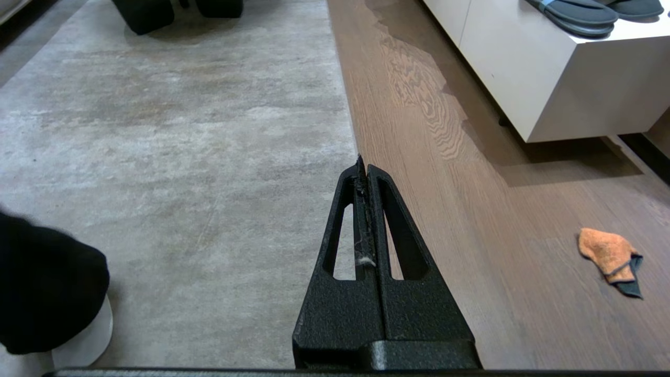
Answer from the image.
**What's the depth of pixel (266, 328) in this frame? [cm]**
75.7

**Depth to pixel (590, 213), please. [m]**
0.944

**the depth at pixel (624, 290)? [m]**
0.788

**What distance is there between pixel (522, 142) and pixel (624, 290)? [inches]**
21.1

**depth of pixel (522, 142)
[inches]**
44.9

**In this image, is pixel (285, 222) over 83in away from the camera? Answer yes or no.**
No.

